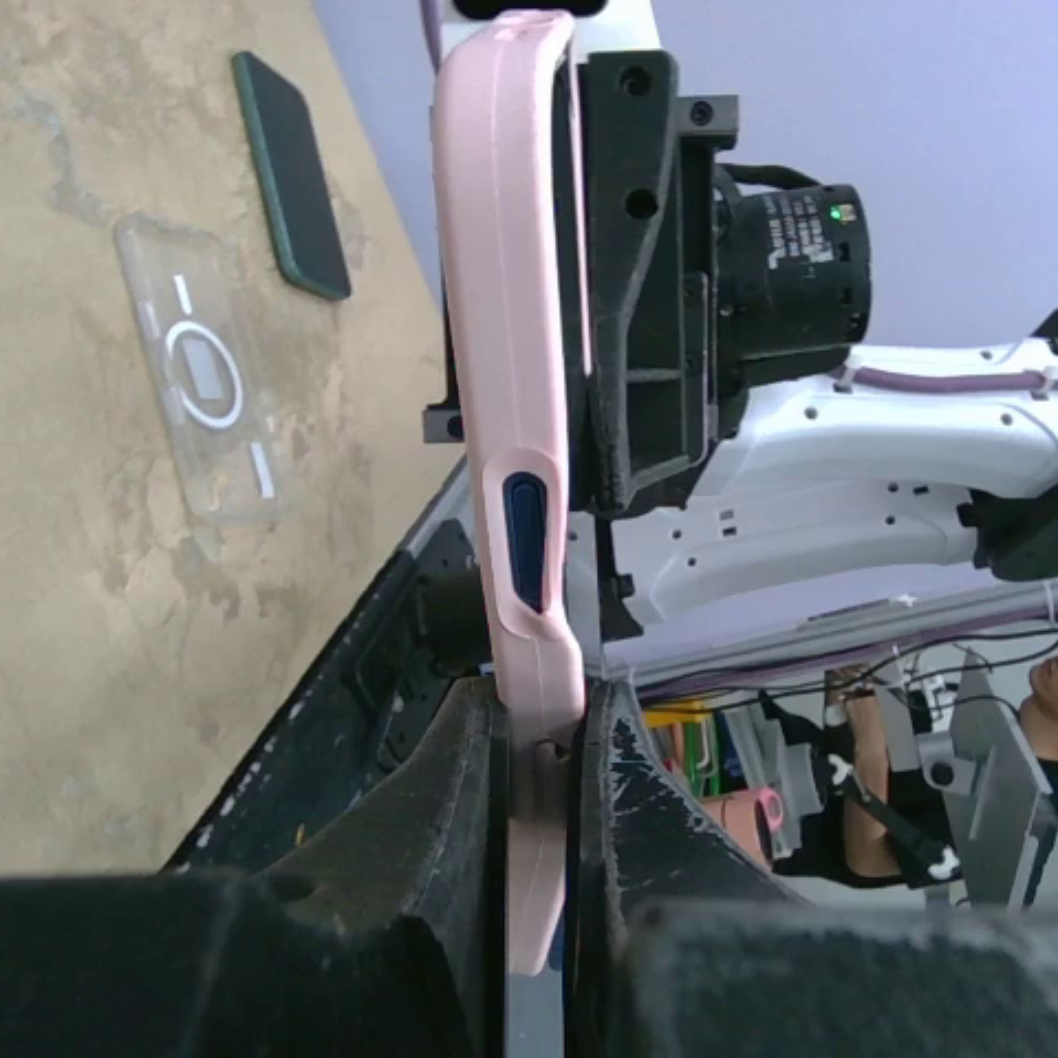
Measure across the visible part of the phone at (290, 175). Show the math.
Physical size: about 14.7 cm
Opposite edges: (263, 63), (319, 293)
Size in pixels = sqrt((319 - 263)^2 + (293 - 63)^2) = 237 px
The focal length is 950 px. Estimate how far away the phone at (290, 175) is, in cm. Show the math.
Depth = focal length * physical size / size in pixels = 950 * 14.7 / 237 = 58.9 cm
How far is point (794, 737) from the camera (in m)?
1.62
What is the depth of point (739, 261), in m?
0.31
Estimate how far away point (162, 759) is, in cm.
38.9
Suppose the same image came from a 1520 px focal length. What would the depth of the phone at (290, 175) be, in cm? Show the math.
Depth = focal length * physical size / size in pixels = 1520 * 14.7 / 237 = 94.3 cm
